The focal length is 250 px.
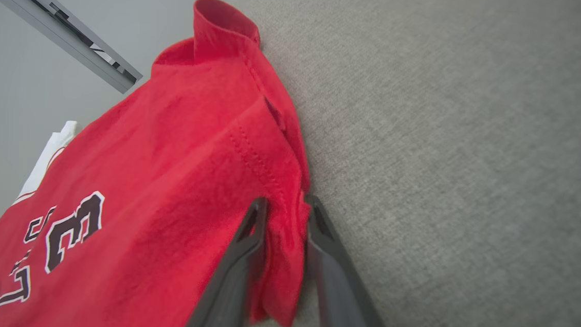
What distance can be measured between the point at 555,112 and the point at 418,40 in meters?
0.061

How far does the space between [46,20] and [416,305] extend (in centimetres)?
74.6

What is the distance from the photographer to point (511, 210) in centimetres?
7.0

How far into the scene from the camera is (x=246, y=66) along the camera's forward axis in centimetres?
15.3

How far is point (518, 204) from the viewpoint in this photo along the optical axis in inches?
2.76

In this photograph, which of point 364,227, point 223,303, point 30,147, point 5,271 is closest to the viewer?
point 223,303

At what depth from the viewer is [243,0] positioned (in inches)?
9.89

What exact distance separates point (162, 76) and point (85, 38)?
543 mm

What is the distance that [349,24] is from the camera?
148 millimetres

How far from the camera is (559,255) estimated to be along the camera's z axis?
61 millimetres

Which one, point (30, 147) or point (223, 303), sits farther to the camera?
point (30, 147)

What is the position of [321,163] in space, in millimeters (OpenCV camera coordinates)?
(13, 0, 106)

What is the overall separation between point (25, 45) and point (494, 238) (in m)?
0.781

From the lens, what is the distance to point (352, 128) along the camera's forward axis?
110 mm

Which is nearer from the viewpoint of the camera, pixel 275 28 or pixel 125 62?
pixel 275 28

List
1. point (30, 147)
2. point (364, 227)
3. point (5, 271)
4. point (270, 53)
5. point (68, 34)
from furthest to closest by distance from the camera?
point (30, 147) → point (68, 34) → point (5, 271) → point (270, 53) → point (364, 227)

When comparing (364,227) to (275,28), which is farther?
(275,28)

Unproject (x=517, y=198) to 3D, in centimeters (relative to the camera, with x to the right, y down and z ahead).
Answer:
(6.4, 1.0, 7.1)

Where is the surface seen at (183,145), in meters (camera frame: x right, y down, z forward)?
(-0.060, -0.010, 0.141)

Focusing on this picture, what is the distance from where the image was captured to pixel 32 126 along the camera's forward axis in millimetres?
588

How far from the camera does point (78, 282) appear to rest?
0.402ft

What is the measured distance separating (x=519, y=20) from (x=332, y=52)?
0.078 m

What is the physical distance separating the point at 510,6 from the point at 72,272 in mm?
246
